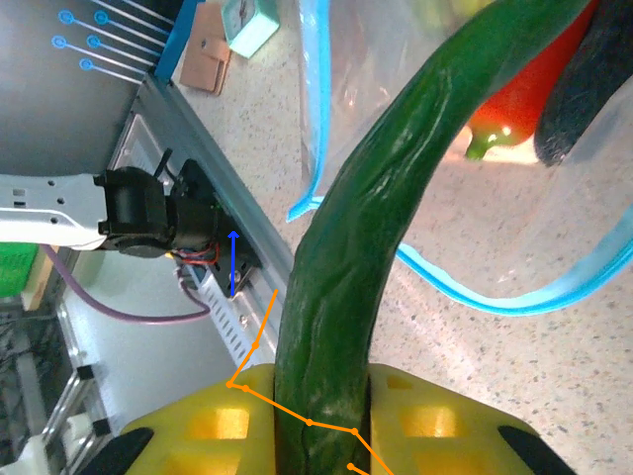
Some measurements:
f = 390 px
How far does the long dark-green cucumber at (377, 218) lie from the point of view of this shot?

0.065 meters

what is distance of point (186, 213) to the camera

0.432 meters

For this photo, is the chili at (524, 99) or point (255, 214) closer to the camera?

The chili at (524, 99)

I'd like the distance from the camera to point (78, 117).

0.626 meters

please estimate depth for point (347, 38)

0.363 meters

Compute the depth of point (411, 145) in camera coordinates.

0.064 meters

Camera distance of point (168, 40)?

0.608 meters

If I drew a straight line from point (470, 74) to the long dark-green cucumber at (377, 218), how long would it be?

0.028 meters

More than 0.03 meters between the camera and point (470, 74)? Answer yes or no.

Yes

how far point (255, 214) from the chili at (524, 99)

0.321 meters

